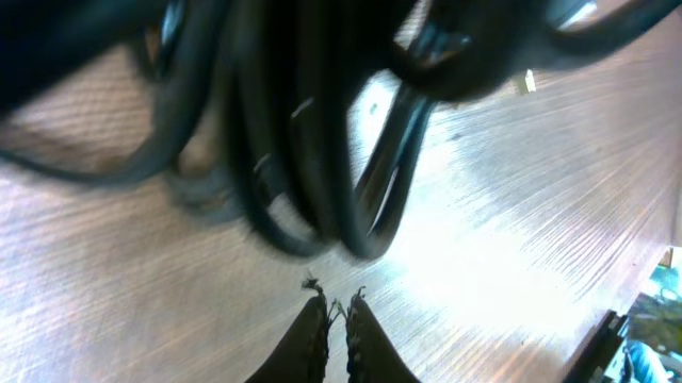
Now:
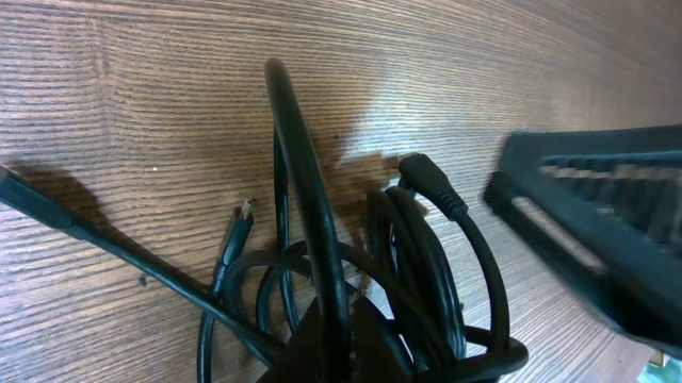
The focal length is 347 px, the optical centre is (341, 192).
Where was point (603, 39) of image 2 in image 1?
out of view
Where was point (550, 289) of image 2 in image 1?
[573, 195]
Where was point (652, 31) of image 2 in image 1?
out of view
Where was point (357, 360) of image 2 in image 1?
on the gripper
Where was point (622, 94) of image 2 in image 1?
out of view
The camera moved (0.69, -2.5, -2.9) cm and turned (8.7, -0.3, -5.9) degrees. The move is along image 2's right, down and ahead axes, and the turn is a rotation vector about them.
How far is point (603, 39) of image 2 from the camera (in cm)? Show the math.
Same point in image 1: out of view, so can't triangulate
Depth ≈ 37.9 cm
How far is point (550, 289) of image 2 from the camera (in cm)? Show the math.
Same point in image 1: (573, 195)
Lens distortion: small
Corrected for the turn = (573, 195) rotated by (-8.7, 0.3, 5.9) degrees = (576, 273)
Disparity in x = 576 − 550 = 26 px
Pixels from centre = 576 − 341 = 235 px
Depth = (focal length × move right − pixels from centre × move ahead) / disparity = (347 × 0.69 − 235 × (-2.9)) / 26 = (239.43 − (-681.5)) / 26 = 920.93 / 26 = 35.4 cm
